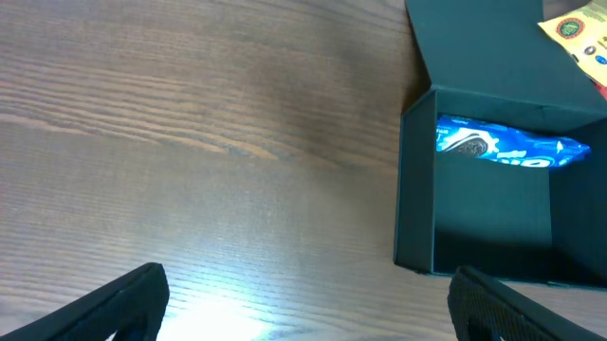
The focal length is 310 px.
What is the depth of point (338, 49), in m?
0.39
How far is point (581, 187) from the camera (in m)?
0.34
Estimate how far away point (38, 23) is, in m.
0.36
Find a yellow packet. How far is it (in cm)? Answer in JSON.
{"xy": [579, 28], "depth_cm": 39.2}
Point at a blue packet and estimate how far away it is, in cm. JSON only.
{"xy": [484, 140], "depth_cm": 33.4}
